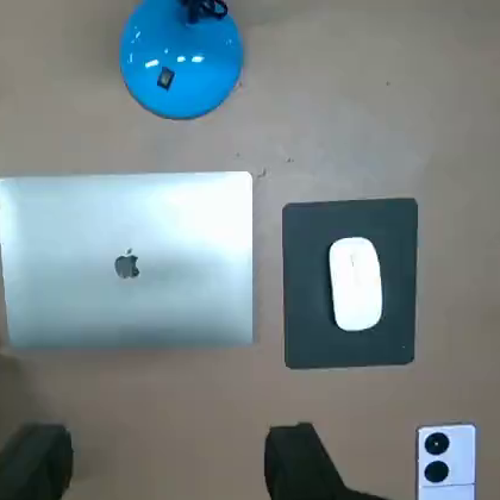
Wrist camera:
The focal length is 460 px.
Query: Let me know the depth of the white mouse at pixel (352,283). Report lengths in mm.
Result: 543 millimetres
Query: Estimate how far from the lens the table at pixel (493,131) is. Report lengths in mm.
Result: 538 millimetres
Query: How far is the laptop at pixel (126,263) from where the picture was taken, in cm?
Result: 56.3 centimetres
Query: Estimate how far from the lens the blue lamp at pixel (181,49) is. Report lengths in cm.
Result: 52.2 centimetres
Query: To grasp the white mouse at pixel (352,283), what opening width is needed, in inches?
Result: 2.4 inches
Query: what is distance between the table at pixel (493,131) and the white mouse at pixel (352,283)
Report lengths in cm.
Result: 24.4 centimetres
